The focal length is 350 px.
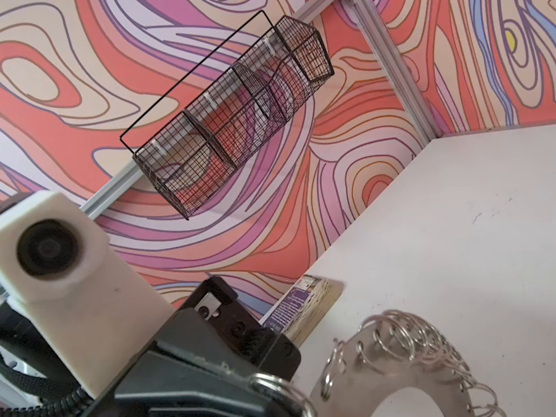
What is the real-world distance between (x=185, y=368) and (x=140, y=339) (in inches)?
1.89

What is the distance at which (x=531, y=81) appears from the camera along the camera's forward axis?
567mm

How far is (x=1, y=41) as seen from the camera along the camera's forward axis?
638mm

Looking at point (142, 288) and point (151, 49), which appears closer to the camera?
point (142, 288)

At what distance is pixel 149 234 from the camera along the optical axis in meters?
0.724

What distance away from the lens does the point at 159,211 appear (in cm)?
72.5

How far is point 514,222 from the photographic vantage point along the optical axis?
436 mm

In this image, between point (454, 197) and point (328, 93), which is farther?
point (328, 93)

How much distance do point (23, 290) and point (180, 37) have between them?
0.649 meters

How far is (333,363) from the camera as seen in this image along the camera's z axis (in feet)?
0.379

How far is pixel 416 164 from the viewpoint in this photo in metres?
0.780

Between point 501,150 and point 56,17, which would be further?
point 56,17

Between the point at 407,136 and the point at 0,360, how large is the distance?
82.5 cm

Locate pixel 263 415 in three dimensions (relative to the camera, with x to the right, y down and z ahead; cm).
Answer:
(-0.5, 6.6, 11.3)

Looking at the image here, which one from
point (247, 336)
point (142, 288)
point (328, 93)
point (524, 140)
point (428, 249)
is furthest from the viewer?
point (328, 93)

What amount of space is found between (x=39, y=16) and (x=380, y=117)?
652mm

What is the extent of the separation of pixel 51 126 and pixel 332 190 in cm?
53.7

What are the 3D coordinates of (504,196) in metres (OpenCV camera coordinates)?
(0.337, -0.017, 0.487)

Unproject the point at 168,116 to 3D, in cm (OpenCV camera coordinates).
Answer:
(-19.9, -15.5, 70.5)

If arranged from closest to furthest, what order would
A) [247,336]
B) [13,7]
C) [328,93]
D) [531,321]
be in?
[247,336], [531,321], [13,7], [328,93]

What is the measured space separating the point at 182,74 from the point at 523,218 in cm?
61.8

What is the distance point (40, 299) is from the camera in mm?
145

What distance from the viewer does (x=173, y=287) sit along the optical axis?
0.743 metres
